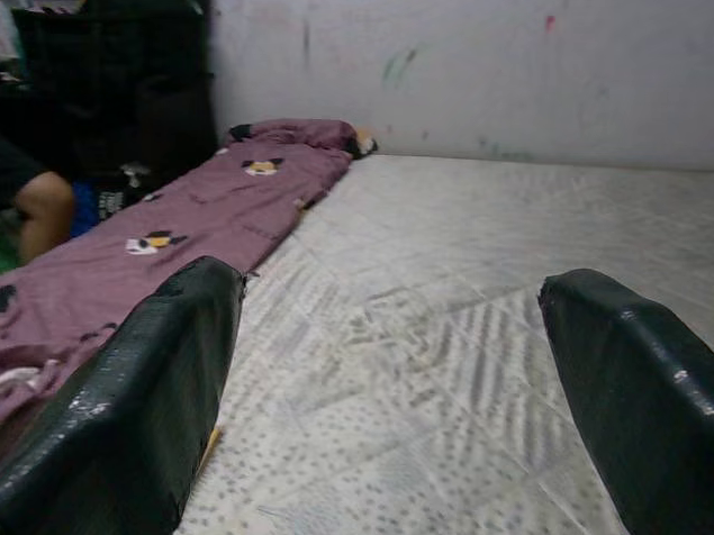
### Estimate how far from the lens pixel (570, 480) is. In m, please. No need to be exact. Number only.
0.49

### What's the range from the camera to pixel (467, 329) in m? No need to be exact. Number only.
0.72

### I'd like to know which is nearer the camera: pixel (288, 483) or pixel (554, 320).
pixel (554, 320)

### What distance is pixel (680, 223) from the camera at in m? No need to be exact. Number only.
1.01

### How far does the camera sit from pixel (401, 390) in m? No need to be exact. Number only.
0.61

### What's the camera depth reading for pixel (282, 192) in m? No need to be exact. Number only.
1.19

